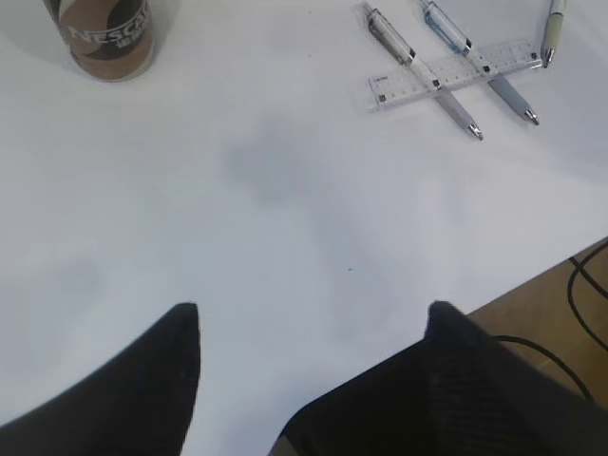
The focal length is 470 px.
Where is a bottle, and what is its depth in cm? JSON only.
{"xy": [104, 38], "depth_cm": 27.9}
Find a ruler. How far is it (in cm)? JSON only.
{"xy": [456, 75], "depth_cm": 39.4}
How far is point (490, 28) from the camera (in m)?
0.418
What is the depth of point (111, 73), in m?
0.320
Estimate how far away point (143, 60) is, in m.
0.326
